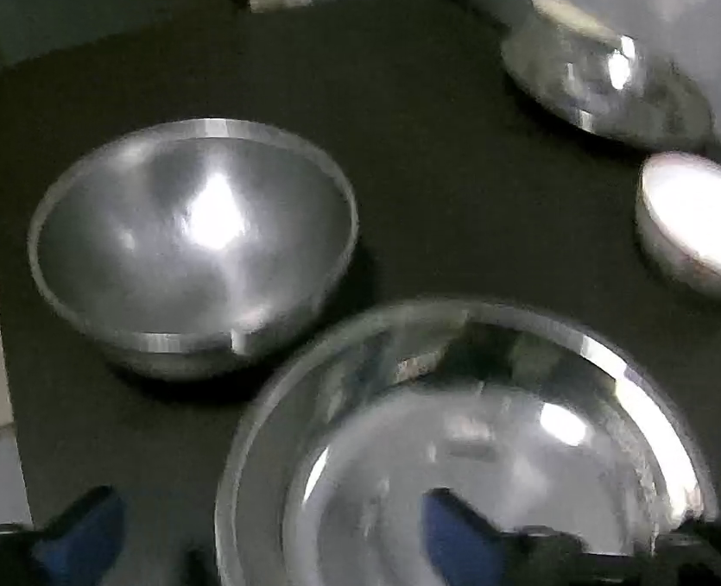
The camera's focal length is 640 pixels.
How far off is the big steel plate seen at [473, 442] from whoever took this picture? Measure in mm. 208
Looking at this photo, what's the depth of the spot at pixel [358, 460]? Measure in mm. 199
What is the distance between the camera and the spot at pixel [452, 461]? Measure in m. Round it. 0.20
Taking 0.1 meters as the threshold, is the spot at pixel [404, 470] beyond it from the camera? yes
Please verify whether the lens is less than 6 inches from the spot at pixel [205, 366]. no
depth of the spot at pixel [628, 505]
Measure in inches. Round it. 7
